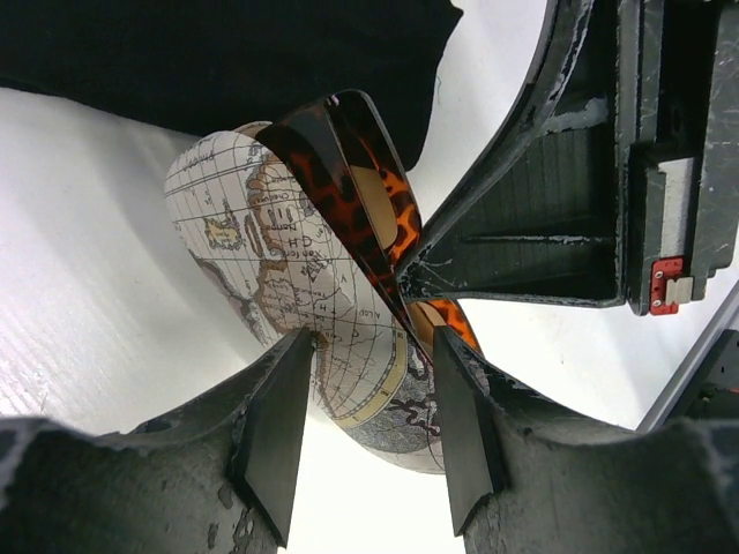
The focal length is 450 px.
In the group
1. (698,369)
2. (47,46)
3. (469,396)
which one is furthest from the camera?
(698,369)

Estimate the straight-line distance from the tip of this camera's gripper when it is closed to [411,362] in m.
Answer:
0.017

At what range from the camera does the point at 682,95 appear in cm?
10.8

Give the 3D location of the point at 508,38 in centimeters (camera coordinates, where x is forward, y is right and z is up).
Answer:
(28.3, 8.4, 15.0)

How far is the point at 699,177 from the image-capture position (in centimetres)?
10.7

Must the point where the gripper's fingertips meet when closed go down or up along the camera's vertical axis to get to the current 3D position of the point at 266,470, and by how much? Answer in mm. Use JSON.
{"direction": "down", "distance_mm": 18}

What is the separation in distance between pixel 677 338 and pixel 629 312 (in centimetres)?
8.2

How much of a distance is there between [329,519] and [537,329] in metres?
0.173

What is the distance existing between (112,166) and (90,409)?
0.092 metres

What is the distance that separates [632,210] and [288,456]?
0.111 meters

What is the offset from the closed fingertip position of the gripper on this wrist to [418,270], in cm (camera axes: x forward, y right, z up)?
(1.7, 1.8, 2.1)

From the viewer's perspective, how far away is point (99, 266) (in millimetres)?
169

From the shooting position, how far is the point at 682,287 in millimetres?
123

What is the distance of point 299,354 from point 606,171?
100mm

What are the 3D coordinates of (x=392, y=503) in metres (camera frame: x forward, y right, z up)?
(0.238, 0.008, -0.121)

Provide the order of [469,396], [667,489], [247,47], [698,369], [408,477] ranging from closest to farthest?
[667,489] < [469,396] < [247,47] < [408,477] < [698,369]

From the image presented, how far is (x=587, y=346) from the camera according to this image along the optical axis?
0.327 meters

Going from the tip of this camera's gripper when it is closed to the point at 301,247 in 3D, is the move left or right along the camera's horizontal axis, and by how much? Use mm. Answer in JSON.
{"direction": "left", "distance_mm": 19}

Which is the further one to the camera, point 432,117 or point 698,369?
point 698,369

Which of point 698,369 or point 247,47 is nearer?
point 247,47

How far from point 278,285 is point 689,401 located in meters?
0.408

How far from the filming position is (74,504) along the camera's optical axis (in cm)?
3.7

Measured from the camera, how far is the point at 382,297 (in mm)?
136

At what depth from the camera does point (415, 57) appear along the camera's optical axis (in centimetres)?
21.9

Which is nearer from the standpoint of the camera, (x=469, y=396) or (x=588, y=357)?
(x=469, y=396)

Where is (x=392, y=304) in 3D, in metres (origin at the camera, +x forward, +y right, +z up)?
(0.138, 0.005, -0.009)

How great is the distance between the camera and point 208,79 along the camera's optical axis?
17.2 centimetres
